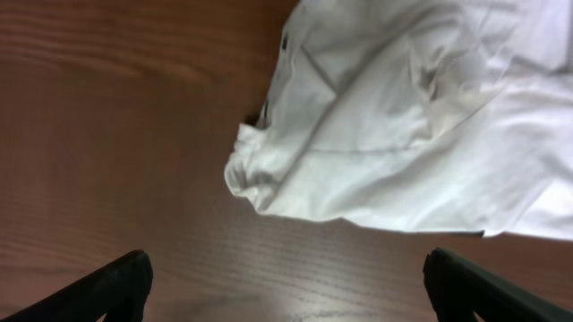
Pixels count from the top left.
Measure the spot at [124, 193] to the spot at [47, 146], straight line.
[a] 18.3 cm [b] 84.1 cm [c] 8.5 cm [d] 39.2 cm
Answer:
[c] 8.5 cm
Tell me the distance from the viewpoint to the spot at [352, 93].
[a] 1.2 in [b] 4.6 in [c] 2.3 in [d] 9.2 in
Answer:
[d] 9.2 in
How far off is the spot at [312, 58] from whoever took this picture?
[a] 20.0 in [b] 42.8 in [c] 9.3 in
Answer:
[c] 9.3 in
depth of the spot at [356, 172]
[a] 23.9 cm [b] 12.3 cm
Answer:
[a] 23.9 cm
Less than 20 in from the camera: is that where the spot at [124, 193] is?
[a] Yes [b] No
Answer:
[a] Yes
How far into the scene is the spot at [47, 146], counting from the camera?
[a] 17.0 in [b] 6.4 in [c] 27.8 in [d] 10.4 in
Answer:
[d] 10.4 in
